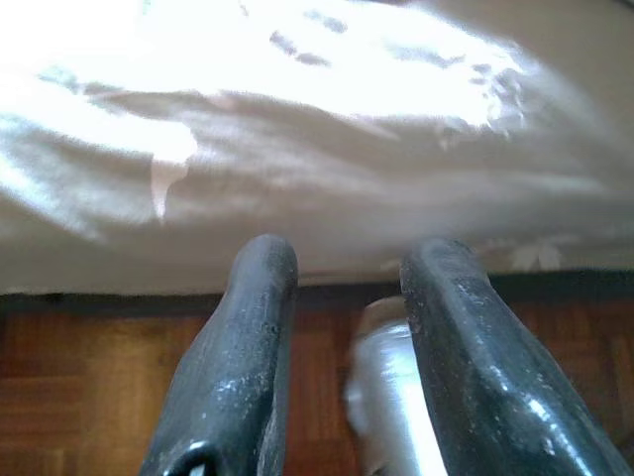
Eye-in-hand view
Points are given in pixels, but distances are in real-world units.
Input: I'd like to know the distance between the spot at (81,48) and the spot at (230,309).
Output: Roughly 18.7 cm in a straight line.
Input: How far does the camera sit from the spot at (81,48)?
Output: Close to 18.8 cm.
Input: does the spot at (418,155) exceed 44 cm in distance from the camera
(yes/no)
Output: no
